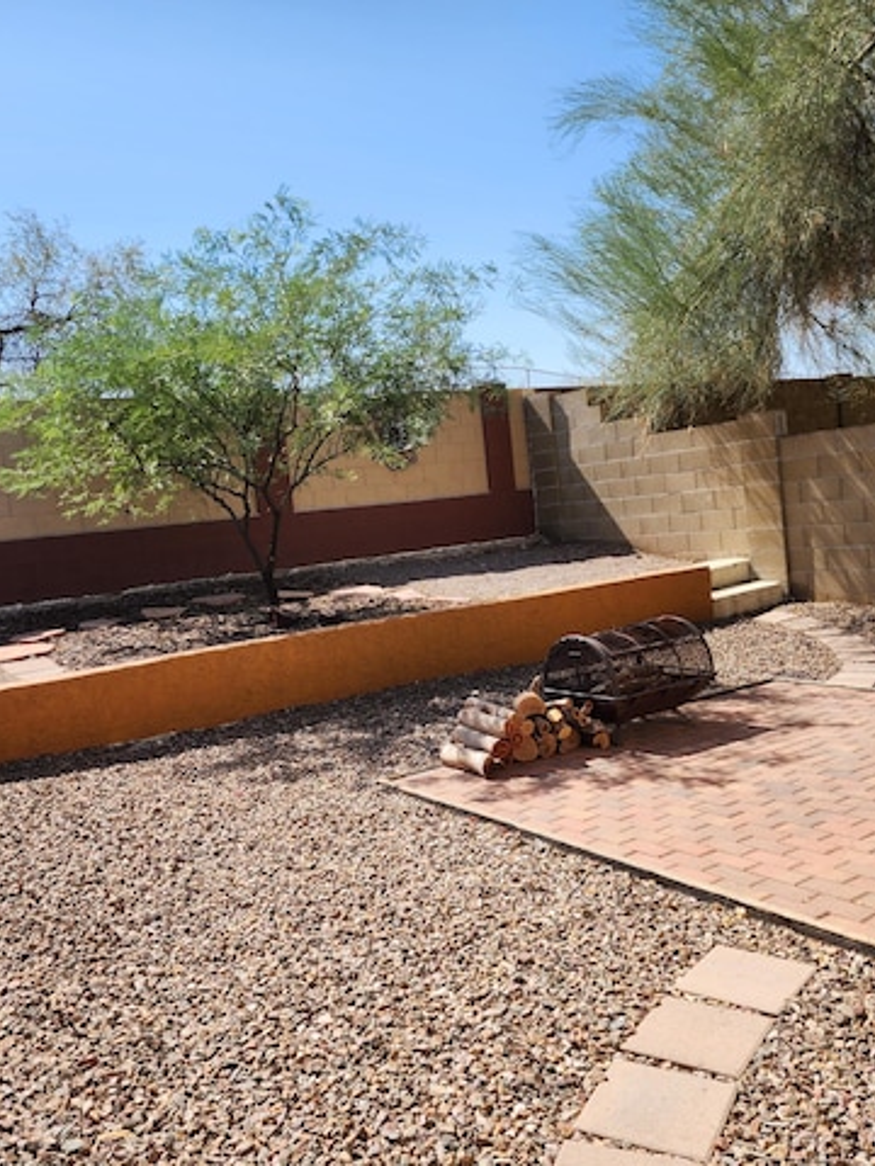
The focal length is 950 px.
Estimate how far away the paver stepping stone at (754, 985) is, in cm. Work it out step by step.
Edge pixels: (676, 987), (814, 968)
Real size ≈ 40.1 cm
Apparent size = √((814 - 676)² + (987 - 968)²) = 139 px
Depth = focal length · real size / apparent size = 950 · 40.1 / 139 = 274.1 cm
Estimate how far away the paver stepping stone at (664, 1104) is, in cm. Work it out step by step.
Edge pixels: (592, 1093), (724, 1124)
Real size ≈ 31.4 cm
Apparent size = √((724 - 592)² + (1124 - 1093)²) = 136 px
Depth = focal length · real size / apparent size = 950 · 31.4 / 136 = 219.3 cm
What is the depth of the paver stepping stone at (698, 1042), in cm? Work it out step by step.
Edge pixels: (640, 1022), (757, 1050)
Real size ≈ 31.4 cm
Apparent size = √((757 - 640)² + (1050 - 1022)²) = 120 px
Depth = focal length · real size / apparent size = 950 · 31.4 / 120 = 248.6 cm
